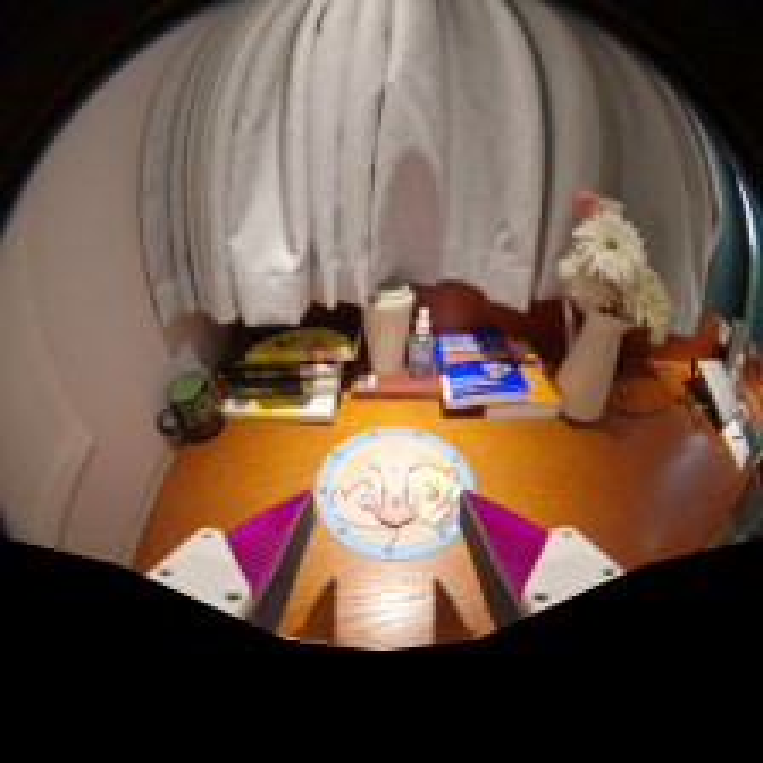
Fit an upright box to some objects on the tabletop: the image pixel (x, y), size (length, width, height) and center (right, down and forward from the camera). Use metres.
- round cartoon placemat: [393, 492]; [0.209, 0.205, 0.042]; [0.015, 0.130, 0.386] m

